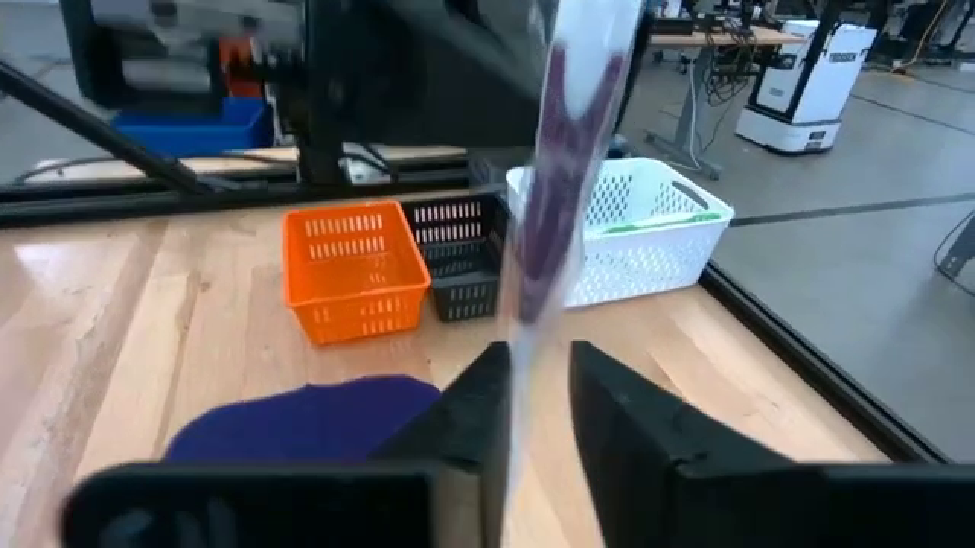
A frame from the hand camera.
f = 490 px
What 3D move in camera directions (left/right, up/down, forward/back) takes the white basket near (648, 261) to the position of the orange slotted basket near (357, 276)? I need it in mm. Use signs: + is right and up and forward. Answer in JSON.
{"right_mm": -280, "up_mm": -14, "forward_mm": 36}
In the wrist camera image, does the white basket near (648, 261) need to be moved right or left to be at the black basket near (459, 226)? Answer in JSON.
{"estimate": "left"}
